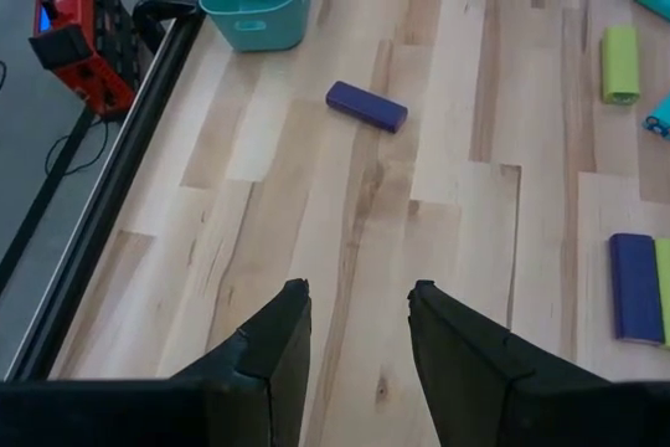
gripper-frame in-plane TCP move to the teal bin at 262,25: left: 7.4 centimetres and up: 10.9 centimetres
gripper advance to level with the teal bin: 34.8 centimetres
range to the purple block at 350,99: 37.7 centimetres
